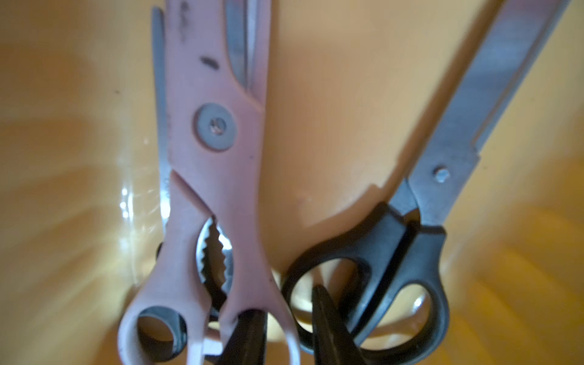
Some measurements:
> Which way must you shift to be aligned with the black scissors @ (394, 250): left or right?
right
